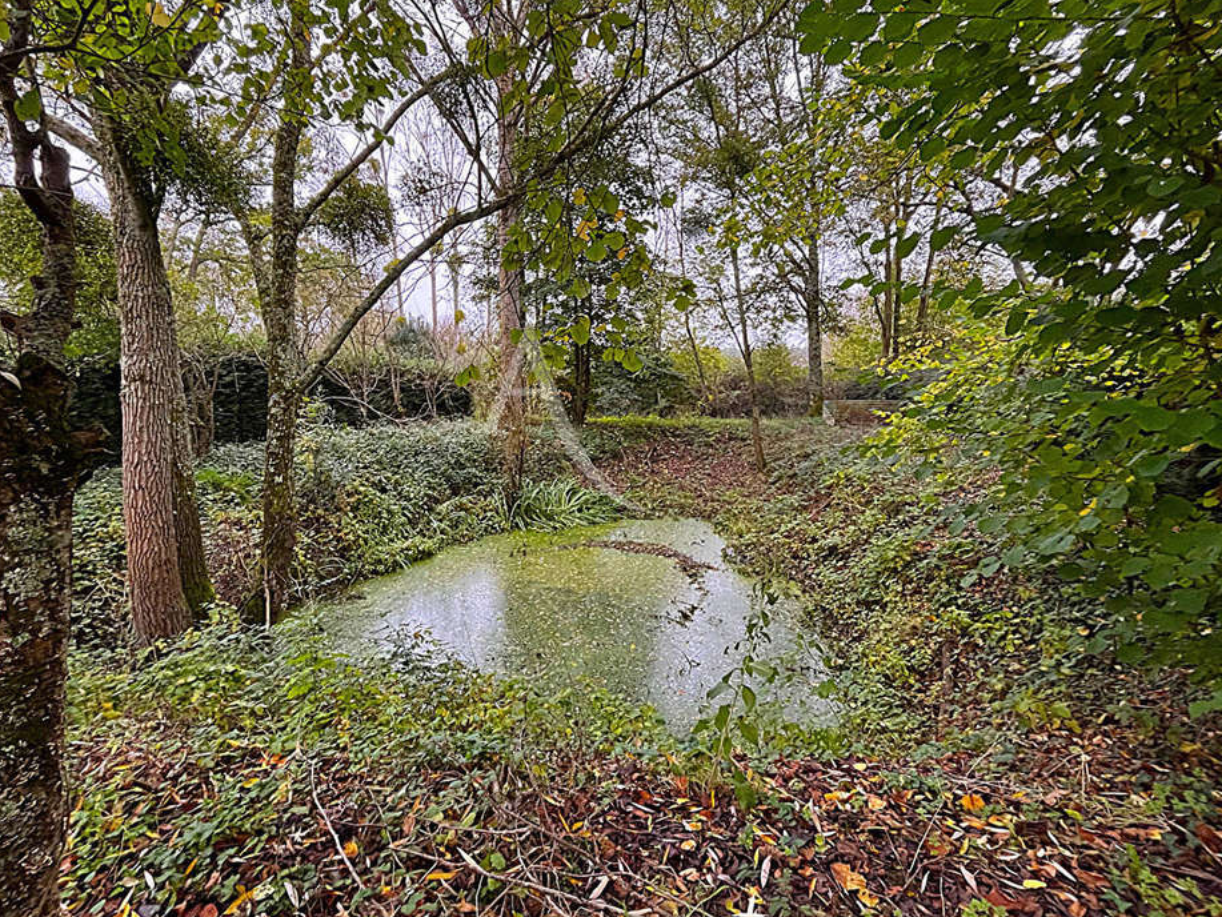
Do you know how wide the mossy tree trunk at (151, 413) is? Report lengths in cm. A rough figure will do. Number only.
47
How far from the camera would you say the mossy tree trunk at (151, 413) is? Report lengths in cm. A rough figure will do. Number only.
484
